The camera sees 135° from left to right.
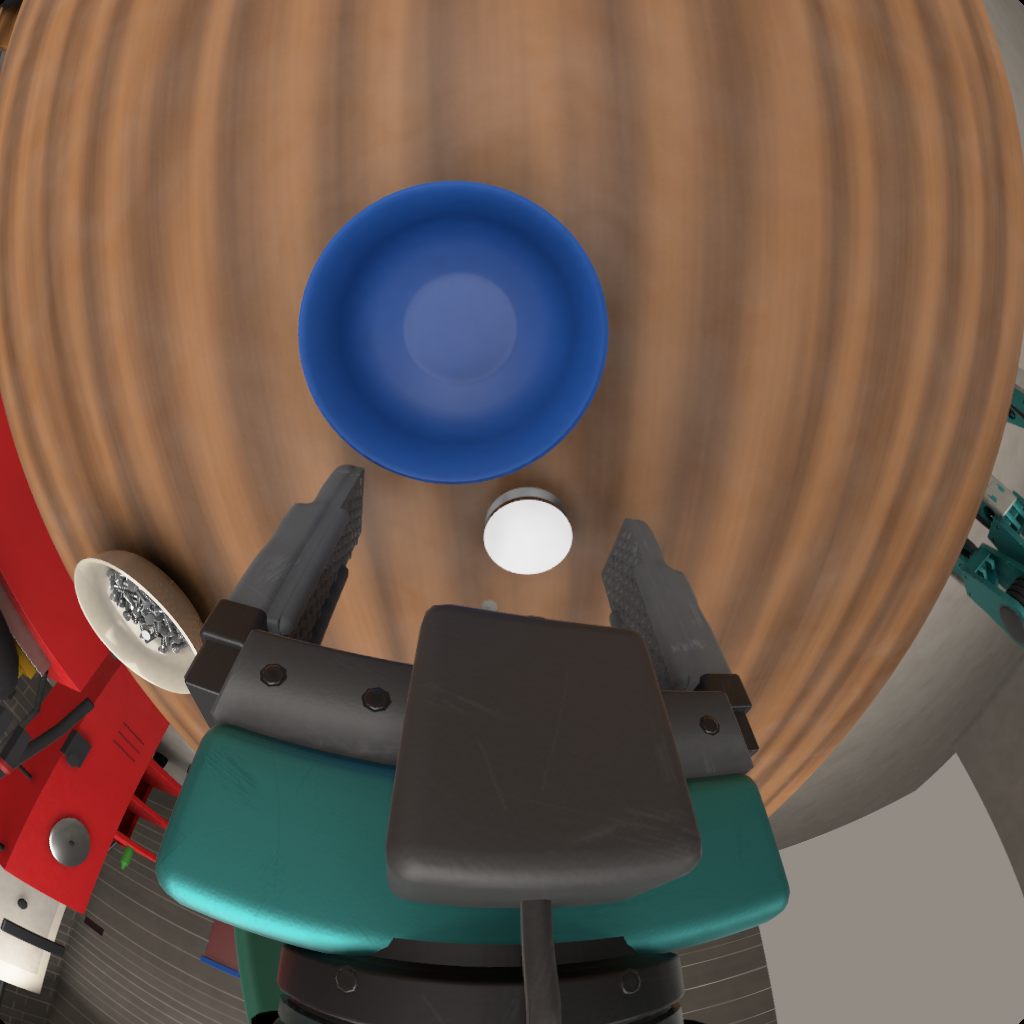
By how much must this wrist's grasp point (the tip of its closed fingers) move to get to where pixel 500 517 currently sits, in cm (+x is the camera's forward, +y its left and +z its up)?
(1.3, -0.3, 0.3)

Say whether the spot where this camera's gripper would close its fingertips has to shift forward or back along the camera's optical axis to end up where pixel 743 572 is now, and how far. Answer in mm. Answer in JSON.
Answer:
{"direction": "forward", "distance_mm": 41}

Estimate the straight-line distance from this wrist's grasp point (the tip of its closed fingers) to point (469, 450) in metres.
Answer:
0.03

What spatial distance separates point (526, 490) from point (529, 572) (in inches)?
1.40

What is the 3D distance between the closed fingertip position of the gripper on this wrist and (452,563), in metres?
0.05

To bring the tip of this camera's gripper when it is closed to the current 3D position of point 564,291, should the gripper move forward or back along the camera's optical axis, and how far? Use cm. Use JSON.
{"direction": "back", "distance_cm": 3.6}

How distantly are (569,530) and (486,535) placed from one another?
0.03 metres

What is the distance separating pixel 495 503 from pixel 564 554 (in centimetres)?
3.6

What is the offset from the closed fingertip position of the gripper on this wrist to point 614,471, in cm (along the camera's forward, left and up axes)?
(1.5, -4.9, 2.1)

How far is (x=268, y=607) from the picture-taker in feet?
0.27

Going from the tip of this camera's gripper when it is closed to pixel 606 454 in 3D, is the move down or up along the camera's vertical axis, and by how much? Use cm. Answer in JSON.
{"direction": "up", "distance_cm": 2.8}

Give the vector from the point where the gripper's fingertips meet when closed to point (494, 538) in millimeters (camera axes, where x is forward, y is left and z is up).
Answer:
(18, -1, -6)

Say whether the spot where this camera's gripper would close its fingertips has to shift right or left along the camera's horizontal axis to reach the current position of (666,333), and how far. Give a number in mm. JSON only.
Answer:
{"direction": "right", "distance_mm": 65}

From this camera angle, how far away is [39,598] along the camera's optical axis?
68.9 centimetres

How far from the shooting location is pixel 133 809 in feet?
5.41

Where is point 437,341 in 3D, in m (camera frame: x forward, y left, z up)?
(0.141, 0.026, 0.059)

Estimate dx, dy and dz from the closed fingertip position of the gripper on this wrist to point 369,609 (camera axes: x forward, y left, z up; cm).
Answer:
(5.3, 6.6, -4.5)

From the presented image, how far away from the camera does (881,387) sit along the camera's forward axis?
148 millimetres

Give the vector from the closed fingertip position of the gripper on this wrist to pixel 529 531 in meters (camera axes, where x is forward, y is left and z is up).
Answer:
(0.016, -0.015, -0.003)

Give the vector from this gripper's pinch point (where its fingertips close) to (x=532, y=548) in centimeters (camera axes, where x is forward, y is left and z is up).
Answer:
(2.0, -1.6, -1.0)
